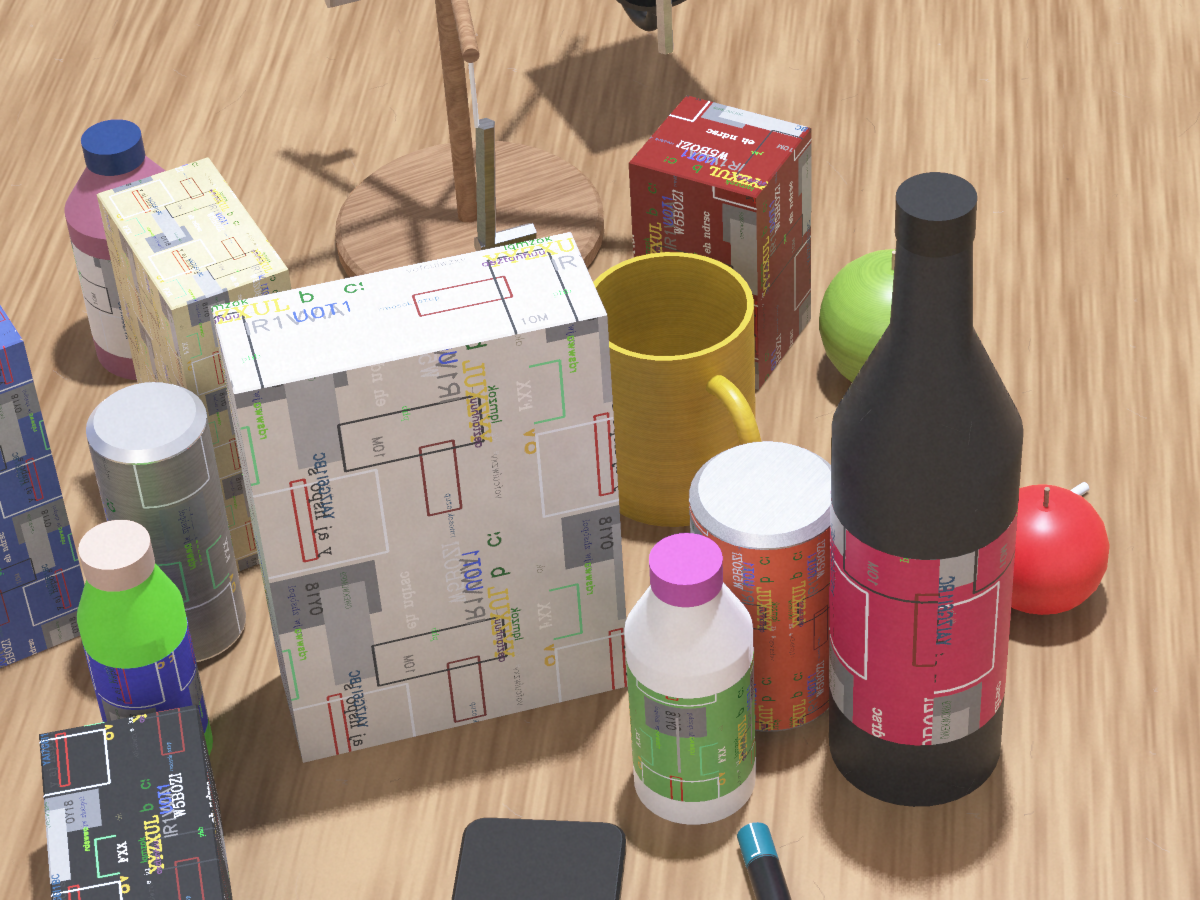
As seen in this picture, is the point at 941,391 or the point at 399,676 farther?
the point at 399,676

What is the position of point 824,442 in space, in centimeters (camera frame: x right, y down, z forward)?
(11.2, -0.4, 135.3)

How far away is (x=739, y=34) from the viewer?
5.335 feet

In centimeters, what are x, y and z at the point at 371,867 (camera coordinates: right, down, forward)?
(-9.8, 17.9, 116.6)

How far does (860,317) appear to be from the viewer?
4.383 feet

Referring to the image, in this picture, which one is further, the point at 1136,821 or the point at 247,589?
the point at 247,589

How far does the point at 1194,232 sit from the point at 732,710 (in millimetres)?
478

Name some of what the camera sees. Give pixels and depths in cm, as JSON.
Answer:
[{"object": "hex key", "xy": [488, 196], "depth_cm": 128.6}]

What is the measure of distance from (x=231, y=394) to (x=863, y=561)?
0.263 meters

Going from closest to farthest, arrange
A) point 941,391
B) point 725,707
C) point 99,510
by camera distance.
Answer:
point 941,391 < point 725,707 < point 99,510

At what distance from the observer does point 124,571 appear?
1130 millimetres

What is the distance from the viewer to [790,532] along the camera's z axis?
1132mm

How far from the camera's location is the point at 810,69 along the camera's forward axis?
159.5 cm

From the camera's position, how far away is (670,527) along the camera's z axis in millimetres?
1313

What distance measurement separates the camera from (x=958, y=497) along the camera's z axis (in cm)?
105.4

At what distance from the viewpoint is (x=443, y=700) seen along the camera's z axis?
1210 mm

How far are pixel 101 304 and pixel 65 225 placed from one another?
14.9 cm

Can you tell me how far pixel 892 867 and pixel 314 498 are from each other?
291mm
